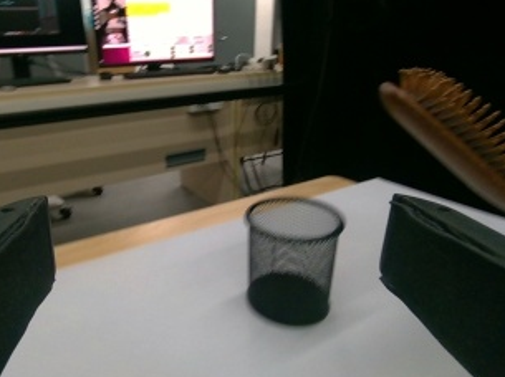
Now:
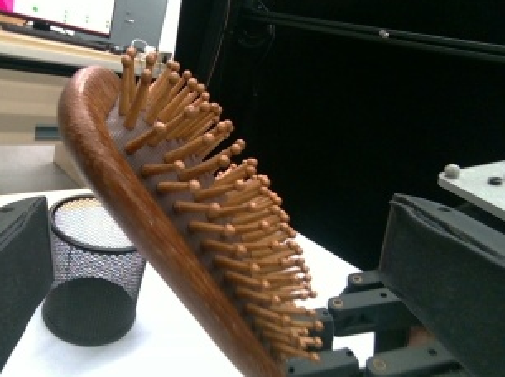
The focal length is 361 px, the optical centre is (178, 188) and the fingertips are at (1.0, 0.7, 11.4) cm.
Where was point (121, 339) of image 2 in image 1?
[323, 322]
